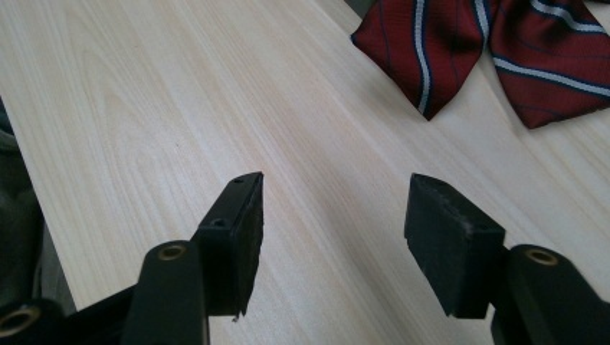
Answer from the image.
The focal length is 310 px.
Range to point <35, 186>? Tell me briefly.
The range from the camera to point <35, 186> is 199 mm.
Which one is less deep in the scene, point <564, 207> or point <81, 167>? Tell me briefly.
Checking point <564, 207> against point <81, 167>, the one with less depth is point <564, 207>.
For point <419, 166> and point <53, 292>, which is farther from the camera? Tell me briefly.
Comparing how far point <419, 166> and point <53, 292> are from the camera, the farther is point <53, 292>.
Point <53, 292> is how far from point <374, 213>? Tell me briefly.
The direct distance between point <374, 213> and point <53, 292> works out to 274 mm.
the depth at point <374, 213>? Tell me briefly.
Point <374, 213> has a depth from the camera of 162 mm.
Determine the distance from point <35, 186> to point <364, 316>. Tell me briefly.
distance from point <35, 186> to point <364, 316> is roughly 216 mm
